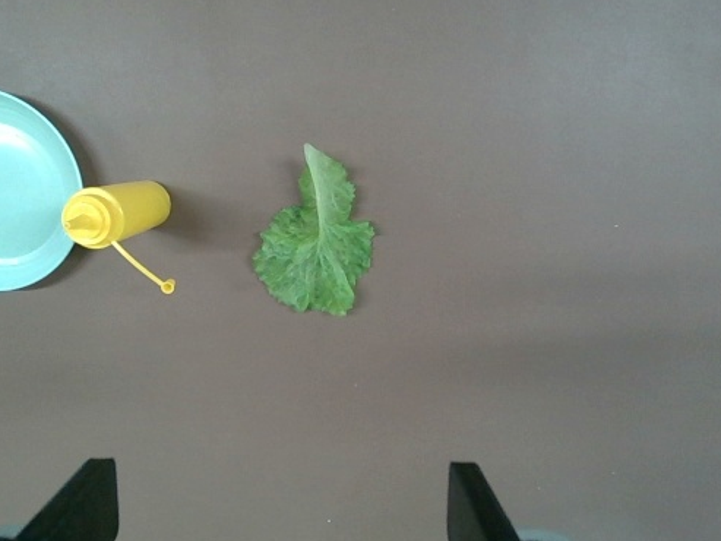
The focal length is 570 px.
- I want to know how far the spot at pixel x=647, y=21 is from the camera. (in cm) No need to be exact.
- 55cm
- The spot at pixel x=110, y=209 is it farther from camera than the spot at pixel x=397, y=117? Answer yes or no.
- no
- Any idea how far the spot at pixel x=427, y=130 is from the spot at pixel x=658, y=388 in cm? No need to be exact.
- 37cm
- Give an estimate of the distance between the spot at pixel x=110, y=209 and the spot at pixel x=40, y=430. (in cm) No need to be exact.
- 33cm
